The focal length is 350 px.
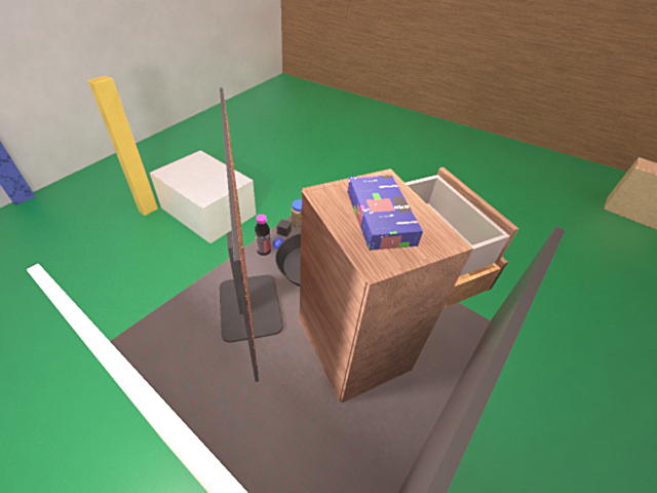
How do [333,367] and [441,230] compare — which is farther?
[333,367]

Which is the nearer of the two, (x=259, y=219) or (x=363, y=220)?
(x=363, y=220)

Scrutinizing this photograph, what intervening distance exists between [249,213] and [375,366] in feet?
5.855

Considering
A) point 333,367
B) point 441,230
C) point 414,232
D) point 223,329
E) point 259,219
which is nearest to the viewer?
point 414,232

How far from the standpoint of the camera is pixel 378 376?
857 millimetres

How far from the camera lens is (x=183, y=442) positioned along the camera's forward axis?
50.4 centimetres

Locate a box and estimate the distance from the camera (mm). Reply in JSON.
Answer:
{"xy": [383, 213], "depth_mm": 617}

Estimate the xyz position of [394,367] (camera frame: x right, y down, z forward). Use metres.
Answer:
(0.162, 0.296, 0.865)

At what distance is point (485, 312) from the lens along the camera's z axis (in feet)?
6.536

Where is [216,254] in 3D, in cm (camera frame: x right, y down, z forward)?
(-69.0, 4.7, 216.7)

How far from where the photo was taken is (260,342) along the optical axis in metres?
0.972

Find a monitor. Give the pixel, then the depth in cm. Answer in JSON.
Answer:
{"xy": [258, 285], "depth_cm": 110.1}

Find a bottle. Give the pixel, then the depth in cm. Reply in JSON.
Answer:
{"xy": [262, 236], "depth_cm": 114.1}

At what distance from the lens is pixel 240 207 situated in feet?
7.511

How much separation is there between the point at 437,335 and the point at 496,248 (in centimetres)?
40.7

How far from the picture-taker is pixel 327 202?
68.6 cm

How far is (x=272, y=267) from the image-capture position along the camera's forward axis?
1169 millimetres

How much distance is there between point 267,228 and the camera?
3.727ft

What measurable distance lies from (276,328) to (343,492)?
422 mm

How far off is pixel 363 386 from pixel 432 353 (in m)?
0.242
